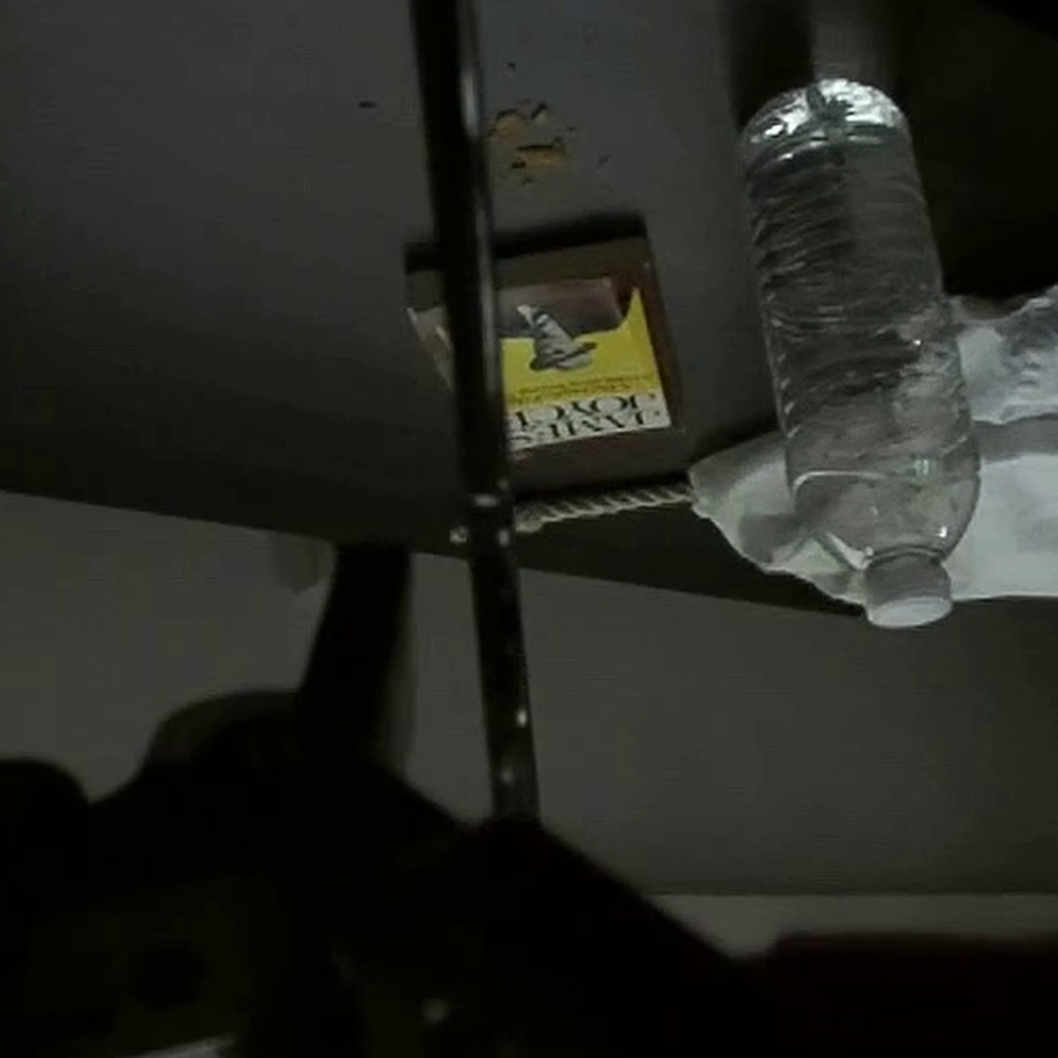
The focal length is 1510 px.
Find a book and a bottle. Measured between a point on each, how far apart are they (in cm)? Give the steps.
Book: at (584, 331), depth: about 65.2 cm
Bottle: at (849, 276), depth: about 49.8 cm
Difference across the image: about 8.2 cm
Depth difference = 65.2 - 49.8 = 15.4 cm
Distance = sqrt(difference across the image^2 + depth difference^2) = sqrt(8.2^2 + 15.4^2) = 17.4 cm
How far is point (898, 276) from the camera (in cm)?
49.6
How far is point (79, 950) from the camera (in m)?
0.107
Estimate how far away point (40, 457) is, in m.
0.774
